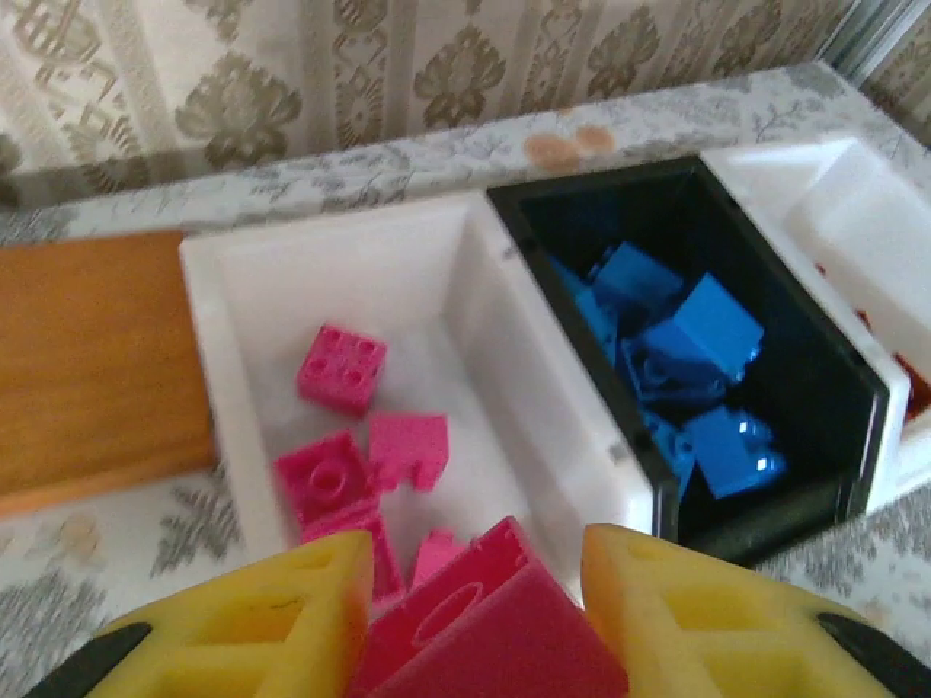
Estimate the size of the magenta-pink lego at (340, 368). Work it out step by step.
Actual span ≈ 3.5 cm
Edge pixels: (328, 406), (353, 333)
Apparent span = √((353 − 328)² + (406 − 333)²) = 77 px
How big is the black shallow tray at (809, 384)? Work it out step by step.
Actual span ≈ 18.0 cm
Edge pixels: (628, 169), (807, 535)
Apparent span = √((807 − 628)² + (535 − 169)²) = 407 px
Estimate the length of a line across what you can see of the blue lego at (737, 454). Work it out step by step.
Actual span ≈ 3.3 cm
Edge pixels: (716, 409), (753, 487)
Apparent span = √((753 − 716)² + (487 − 409)²) = 86 px
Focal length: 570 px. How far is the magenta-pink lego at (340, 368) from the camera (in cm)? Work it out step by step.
Distance = focal length × actual span / apparent span = 570 × 3.5 / 77 = 25.9 cm
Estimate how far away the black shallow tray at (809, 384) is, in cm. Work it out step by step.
Distance = focal length × actual span / apparent span = 570 × 18.0 / 407 = 25.2 cm
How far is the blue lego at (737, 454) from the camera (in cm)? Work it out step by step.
Distance = focal length × actual span / apparent span = 570 × 3.3 / 86 = 21.9 cm
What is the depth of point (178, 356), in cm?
24.0
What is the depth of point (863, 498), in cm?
24.3
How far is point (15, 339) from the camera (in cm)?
23.3
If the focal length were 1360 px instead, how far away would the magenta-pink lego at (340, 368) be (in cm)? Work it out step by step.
Distance = focal length × actual span / apparent span = 1360 × 3.5 / 77 = 61.8 cm
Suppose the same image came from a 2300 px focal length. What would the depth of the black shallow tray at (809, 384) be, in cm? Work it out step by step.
Distance = focal length × actual span / apparent span = 2300 × 18.0 / 407 = 101.7 cm
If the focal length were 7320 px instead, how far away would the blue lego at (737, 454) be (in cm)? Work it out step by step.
Distance = focal length × actual span / apparent span = 7320 × 3.3 / 86 = 280.9 cm
